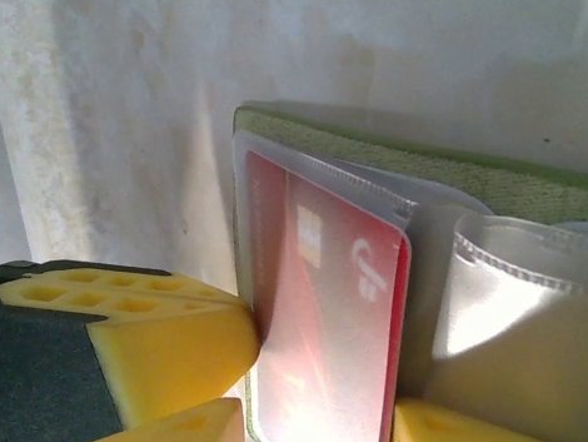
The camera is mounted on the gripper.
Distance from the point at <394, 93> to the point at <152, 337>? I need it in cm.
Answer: 7.3 centimetres.
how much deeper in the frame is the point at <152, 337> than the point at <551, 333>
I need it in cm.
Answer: 4.2 centimetres.
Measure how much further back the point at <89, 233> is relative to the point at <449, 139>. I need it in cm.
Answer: 20.5 centimetres.
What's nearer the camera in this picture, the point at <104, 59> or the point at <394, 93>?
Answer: The point at <394, 93>.
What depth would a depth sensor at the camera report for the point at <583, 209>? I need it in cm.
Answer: 6.3 centimetres.
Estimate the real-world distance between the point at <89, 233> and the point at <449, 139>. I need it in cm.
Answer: 25.0 centimetres.
